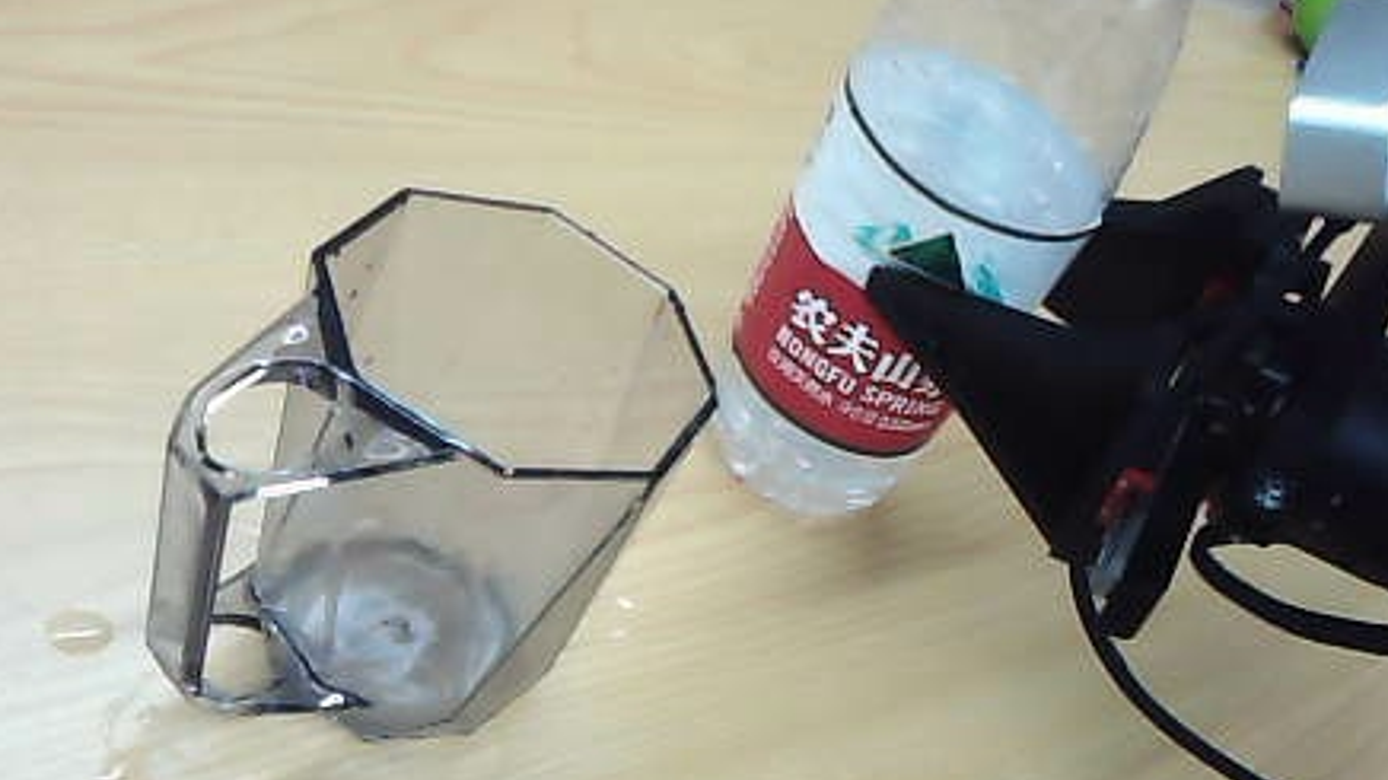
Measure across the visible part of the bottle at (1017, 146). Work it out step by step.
Actual size ~ 7.3 cm
Edge pixels: (849, 62), (1111, 193)
Size in pixels = sqrt((1111 - 849)**2 + (193 - 62)**2) = 293 px
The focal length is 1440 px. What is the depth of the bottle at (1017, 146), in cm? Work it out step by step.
Depth = focal length * actual size / size in pixels = 1440 * 7.3 / 293 = 35.9 cm
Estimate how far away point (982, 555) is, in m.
0.48
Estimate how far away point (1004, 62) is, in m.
0.34
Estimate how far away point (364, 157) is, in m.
0.47
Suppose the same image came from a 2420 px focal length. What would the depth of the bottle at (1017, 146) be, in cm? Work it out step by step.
Depth = focal length * actual size / size in pixels = 2420 * 7.3 / 293 = 60.3 cm
